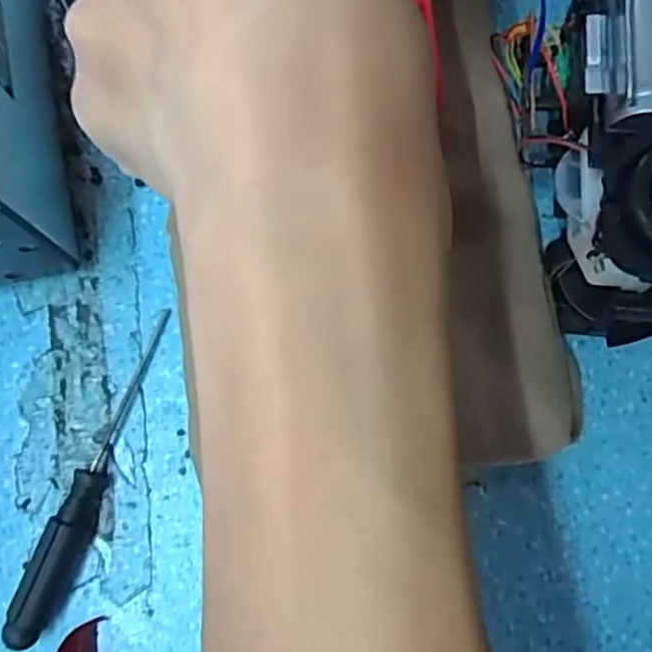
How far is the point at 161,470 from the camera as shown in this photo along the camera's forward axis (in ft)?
0.774

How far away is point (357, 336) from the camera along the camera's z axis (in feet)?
0.306

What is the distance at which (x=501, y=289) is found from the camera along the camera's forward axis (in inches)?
8.49

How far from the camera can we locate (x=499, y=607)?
8.82 inches

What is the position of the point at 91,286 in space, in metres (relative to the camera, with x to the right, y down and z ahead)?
(-0.090, -0.015, 0.251)

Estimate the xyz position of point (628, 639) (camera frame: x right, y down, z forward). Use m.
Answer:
(0.103, 0.107, 0.220)

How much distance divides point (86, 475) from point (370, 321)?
0.170 meters

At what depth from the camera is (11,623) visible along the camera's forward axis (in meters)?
0.213

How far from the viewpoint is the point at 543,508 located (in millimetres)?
230

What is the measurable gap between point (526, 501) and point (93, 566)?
155 mm

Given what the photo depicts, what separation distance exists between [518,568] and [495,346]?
0.266 ft

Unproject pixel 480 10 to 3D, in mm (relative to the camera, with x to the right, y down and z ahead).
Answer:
(56, -115, 238)

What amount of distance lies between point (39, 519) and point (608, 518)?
0.663 ft

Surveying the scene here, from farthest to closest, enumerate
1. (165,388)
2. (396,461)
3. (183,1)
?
1. (165,388)
2. (183,1)
3. (396,461)

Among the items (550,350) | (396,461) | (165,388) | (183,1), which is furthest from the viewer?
(165,388)

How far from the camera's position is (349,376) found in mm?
92

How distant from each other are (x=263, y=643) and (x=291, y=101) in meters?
0.081

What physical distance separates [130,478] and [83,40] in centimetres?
15.1

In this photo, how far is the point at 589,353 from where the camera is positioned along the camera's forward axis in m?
0.242

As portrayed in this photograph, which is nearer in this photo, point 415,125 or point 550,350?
point 415,125

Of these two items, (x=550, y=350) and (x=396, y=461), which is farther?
(x=550, y=350)

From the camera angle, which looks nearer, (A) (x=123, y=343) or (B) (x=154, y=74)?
(B) (x=154, y=74)

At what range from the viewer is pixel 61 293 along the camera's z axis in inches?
9.85
